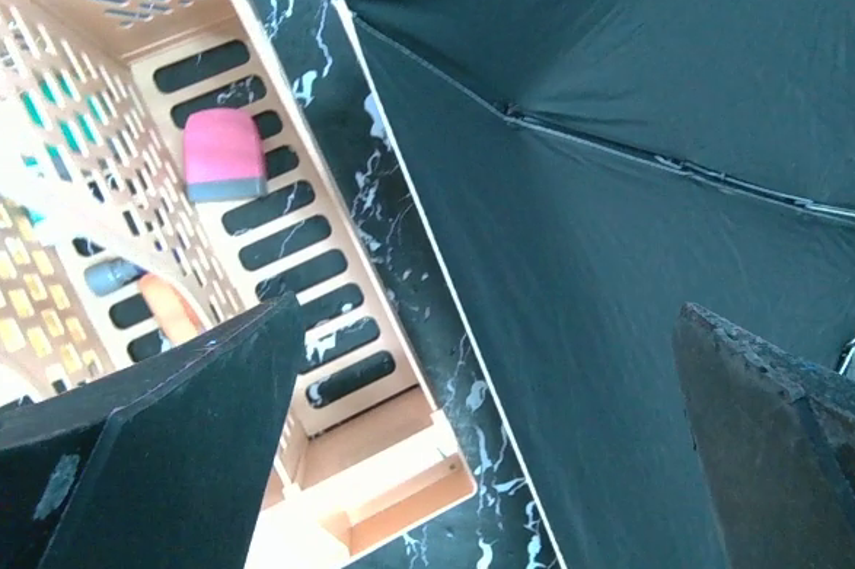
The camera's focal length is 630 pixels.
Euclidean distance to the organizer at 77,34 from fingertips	28.8 centimetres
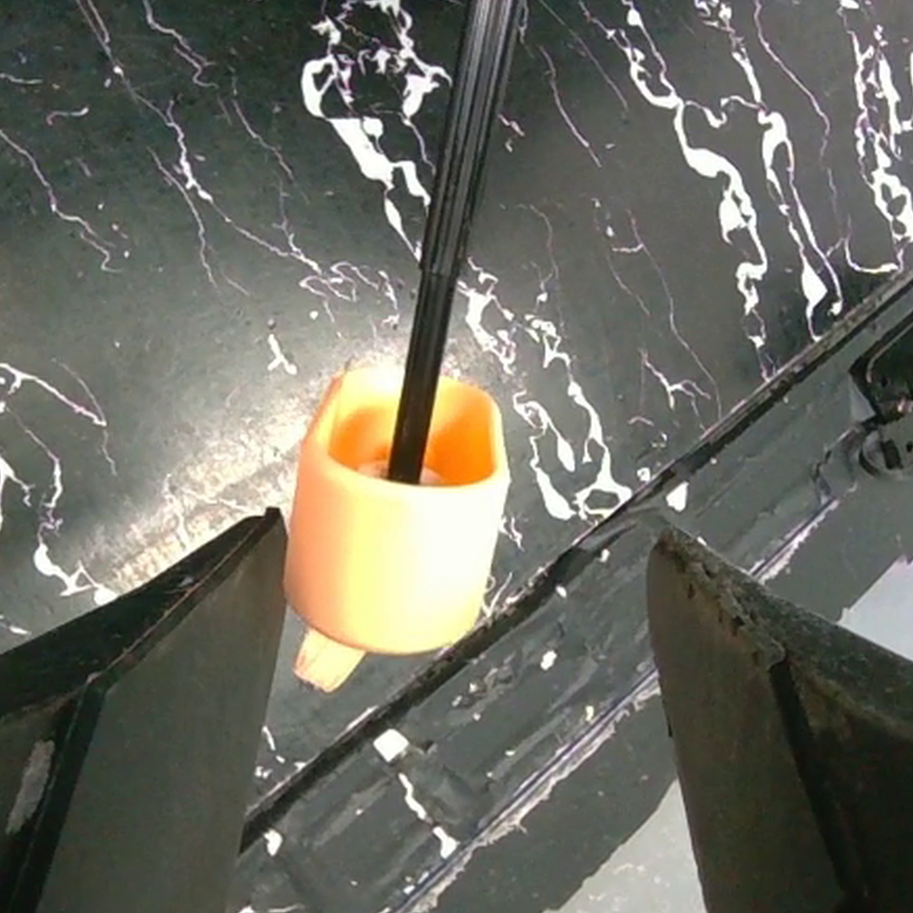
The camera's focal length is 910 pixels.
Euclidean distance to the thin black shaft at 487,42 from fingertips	7.6 centimetres
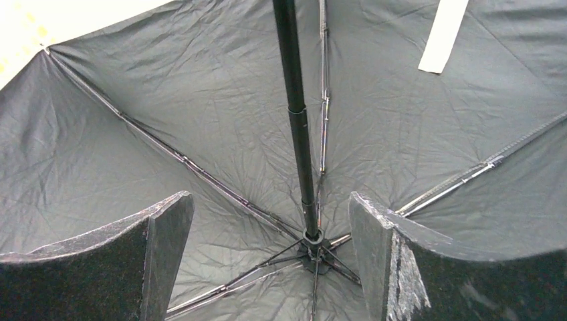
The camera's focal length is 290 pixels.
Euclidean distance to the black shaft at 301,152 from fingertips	4.3 centimetres
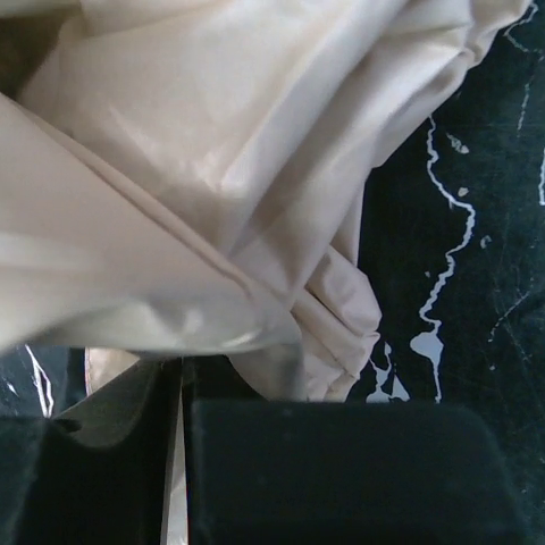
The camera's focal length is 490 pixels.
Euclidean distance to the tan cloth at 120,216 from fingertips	6.0 centimetres
